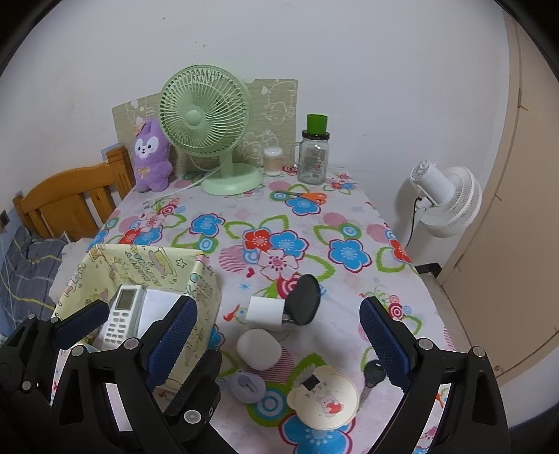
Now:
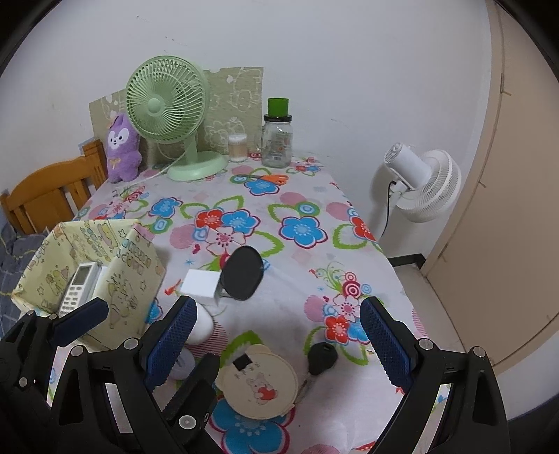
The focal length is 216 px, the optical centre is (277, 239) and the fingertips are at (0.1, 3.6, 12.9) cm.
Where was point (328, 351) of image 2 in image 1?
[380, 367]
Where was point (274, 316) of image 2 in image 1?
[332, 338]
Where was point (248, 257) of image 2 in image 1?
[308, 285]
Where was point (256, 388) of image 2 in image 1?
[325, 404]
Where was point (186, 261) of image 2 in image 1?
[241, 285]
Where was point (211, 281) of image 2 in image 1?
[275, 308]
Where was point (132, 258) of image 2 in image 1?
[200, 292]
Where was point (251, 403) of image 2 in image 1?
[320, 417]
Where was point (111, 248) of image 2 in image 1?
[164, 274]
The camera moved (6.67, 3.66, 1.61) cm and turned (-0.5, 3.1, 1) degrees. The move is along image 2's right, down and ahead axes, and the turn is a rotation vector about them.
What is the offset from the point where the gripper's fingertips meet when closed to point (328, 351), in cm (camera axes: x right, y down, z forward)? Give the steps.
In image 1: (380, 367)
Lens distortion: too large to triangulate
Estimated depth ≈ 20.8 cm
Right of the camera ≈ 5.5 cm
Down from the camera ≈ 12.3 cm
From the fingertips = (right, down, depth) - fingertips = (5.5, 12.3, 20.8) - (0.1, 3.6, 12.9) = (5.4, 8.7, 7.9) cm
Between the fingers? no
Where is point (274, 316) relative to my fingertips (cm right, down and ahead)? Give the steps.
In image 1: (332, 338)
Lens distortion: too large to triangulate
Estimated depth ≈ 24.7 cm
Right of the camera ≈ -0.5 cm
Down from the camera ≈ 9.3 cm
From the fingertips = (right, down, depth) - fingertips = (-0.5, 9.3, 24.7) - (0.1, 3.6, 12.9) = (-0.6, 5.7, 11.8) cm
Between the fingers? no
